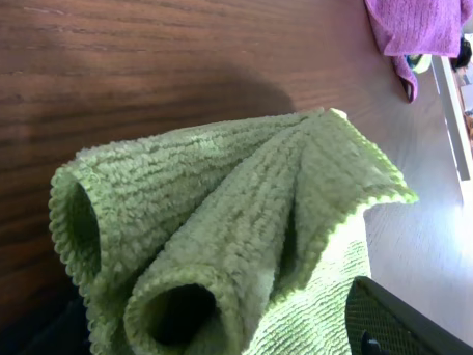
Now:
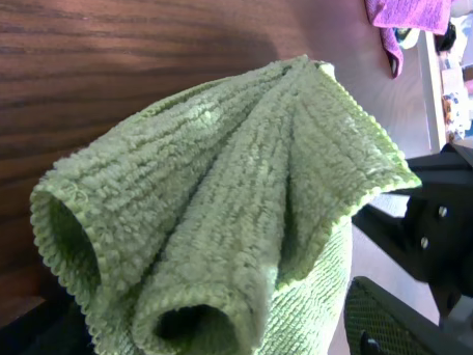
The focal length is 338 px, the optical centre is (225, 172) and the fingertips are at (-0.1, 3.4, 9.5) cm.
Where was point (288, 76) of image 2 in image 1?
[303, 122]
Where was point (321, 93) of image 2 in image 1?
[328, 127]
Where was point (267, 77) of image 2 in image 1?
[283, 122]
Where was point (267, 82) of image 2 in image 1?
[282, 126]
